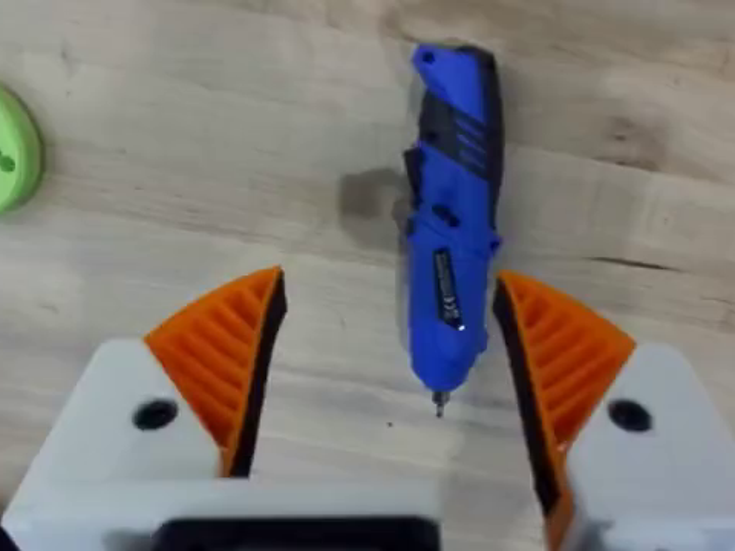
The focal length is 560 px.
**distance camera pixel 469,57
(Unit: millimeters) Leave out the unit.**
294

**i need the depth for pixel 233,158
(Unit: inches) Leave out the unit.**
14.0

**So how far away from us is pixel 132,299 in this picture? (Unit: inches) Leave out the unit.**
15.5

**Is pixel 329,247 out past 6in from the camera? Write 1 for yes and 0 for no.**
1

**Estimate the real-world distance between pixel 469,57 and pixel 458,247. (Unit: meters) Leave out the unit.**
0.103

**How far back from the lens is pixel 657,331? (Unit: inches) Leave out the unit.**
14.5

